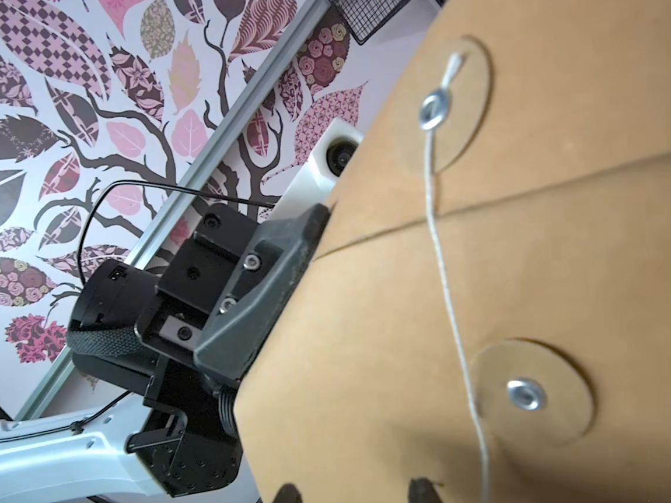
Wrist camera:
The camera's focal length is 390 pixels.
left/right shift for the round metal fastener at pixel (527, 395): 3.4 centimeters right.
